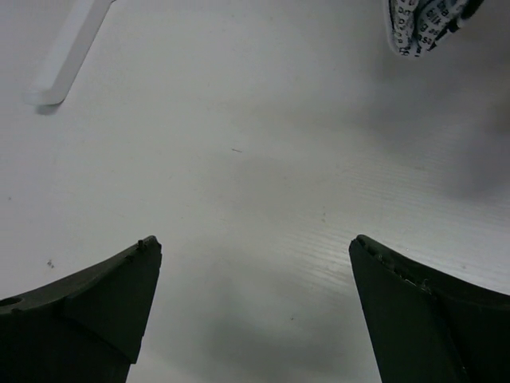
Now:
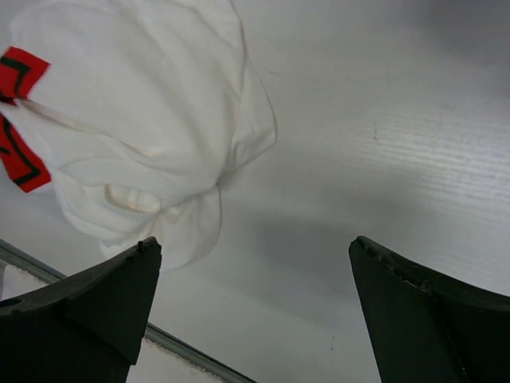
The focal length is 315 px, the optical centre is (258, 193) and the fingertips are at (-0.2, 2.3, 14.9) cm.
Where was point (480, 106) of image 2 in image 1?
[414, 203]
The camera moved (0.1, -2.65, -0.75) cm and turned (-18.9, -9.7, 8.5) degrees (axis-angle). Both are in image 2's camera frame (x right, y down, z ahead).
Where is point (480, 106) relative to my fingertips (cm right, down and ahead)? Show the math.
Match in image 1: (414, 203)
Lens distortion: small
Corrected for the turn = (414, 203) rotated by (18.9, 9.7, -8.5) degrees = (492, 59)
Disparity in y = 59 − 106 = -47 px
Pixels from centre = 59 − 193 = -134 px
Depth = (focal length × move down − pixels from centre × move ahead) ÷ disparity = (315 × (-2.65) − (-134) × (-0.75)) ÷ (-47) = (-834.75 − 100.5) ÷ (-47) = -935.25 ÷ (-47) = 19.9 cm
Right of the camera ≈ 14.2 cm
Down from the camera ≈ -5.6 cm
Offset = (right, down, depth) − fingertips = (14.2, -5.6, 19.9) − (-0.2, 2.3, 14.9) = (14.4, -7.9, 5.0) cm
Between the fingers? no
